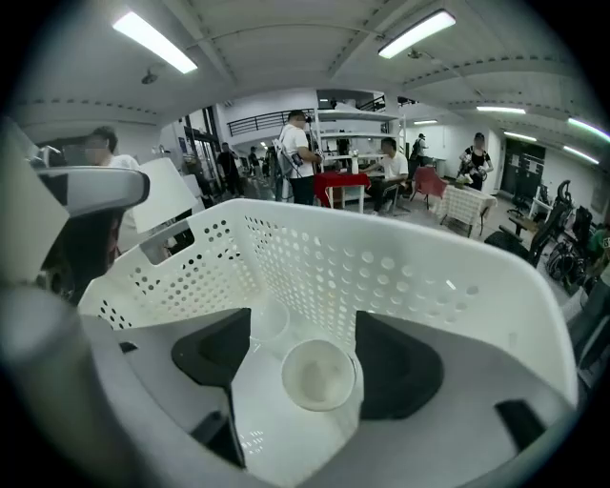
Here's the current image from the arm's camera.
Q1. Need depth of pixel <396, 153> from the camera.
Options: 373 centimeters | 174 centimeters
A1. 174 centimeters

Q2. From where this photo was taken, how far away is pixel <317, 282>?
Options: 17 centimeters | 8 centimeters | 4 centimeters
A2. 17 centimeters

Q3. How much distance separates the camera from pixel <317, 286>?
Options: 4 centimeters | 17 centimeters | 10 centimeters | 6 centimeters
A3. 17 centimeters

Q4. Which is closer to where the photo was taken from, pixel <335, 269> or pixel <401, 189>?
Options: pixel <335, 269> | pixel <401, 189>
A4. pixel <335, 269>

